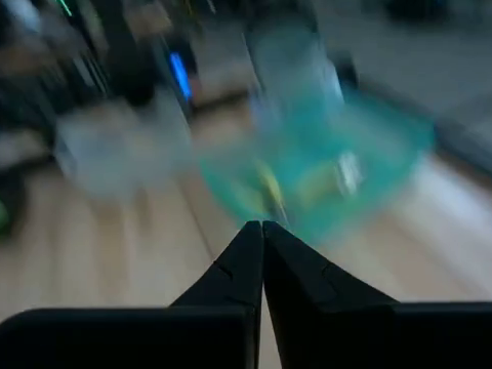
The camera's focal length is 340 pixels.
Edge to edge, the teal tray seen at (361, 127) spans 26.8 centimeters.
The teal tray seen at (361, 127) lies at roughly 49.7 centimeters from the camera.
